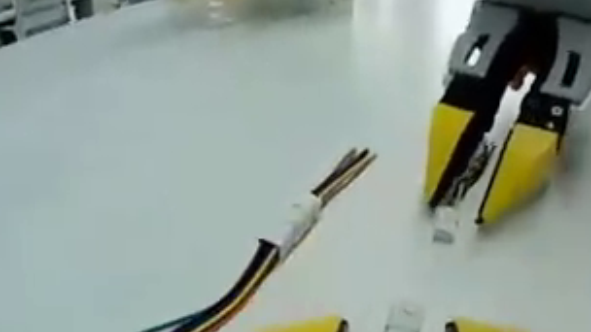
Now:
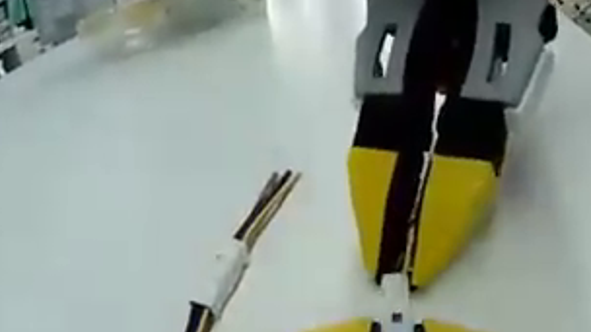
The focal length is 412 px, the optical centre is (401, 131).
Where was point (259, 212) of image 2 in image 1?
[336, 178]
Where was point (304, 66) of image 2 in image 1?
[385, 67]
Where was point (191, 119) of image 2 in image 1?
[273, 91]
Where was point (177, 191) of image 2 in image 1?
[254, 149]
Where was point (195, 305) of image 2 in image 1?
[264, 243]
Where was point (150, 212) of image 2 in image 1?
[225, 162]
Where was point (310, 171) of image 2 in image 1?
[384, 156]
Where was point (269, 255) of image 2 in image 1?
[337, 217]
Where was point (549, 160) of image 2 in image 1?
out of view
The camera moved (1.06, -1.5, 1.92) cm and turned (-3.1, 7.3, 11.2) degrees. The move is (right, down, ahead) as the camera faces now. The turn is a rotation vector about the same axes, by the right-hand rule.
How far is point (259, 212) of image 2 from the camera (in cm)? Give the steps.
Same point in image 1: (336, 178)
Lens distortion: too large to triangulate
Depth: about 18.1 cm
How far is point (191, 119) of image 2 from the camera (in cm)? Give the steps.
Same point in image 1: (273, 91)
Lens distortion: too large to triangulate
Depth: about 28.8 cm
